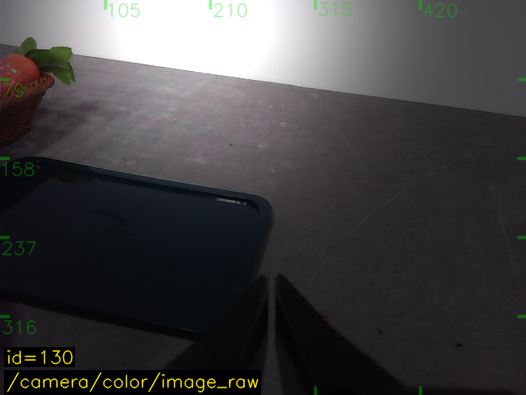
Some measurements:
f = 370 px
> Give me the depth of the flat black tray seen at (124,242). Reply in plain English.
Seen from the camera, the flat black tray seen at (124,242) lies at a depth of 30.0 cm.
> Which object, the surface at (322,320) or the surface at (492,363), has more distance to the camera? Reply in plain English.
For the surface at (322,320) versus the surface at (492,363), the deeper object is the surface at (492,363).
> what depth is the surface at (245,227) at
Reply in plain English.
Measured from the camera, the surface at (245,227) is 32.9 cm away.
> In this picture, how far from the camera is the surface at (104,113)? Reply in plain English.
In camera coordinates, the surface at (104,113) has a depth of 52.3 cm.
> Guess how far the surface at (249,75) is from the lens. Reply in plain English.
The camera sees the surface at (249,75) at a depth of 72.1 cm.
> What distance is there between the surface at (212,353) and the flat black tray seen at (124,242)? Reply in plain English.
The Euclidean distance from the surface at (212,353) to the flat black tray seen at (124,242) measures 24.9 cm.
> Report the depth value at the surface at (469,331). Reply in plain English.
From the viewpoint of this photo, the surface at (469,331) is 26.1 cm away.
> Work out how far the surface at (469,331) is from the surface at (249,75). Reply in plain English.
The surface at (469,331) and the surface at (249,75) are 59.4 cm apart.
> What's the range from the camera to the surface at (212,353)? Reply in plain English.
The range from the camera to the surface at (212,353) is 7.4 cm.
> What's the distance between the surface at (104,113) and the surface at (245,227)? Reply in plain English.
The straight-line distance between the surface at (104,113) and the surface at (245,227) is 32.0 cm.
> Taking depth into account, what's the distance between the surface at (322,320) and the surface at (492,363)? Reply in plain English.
From the surface at (322,320) to the surface at (492,363) it is 21.7 cm.
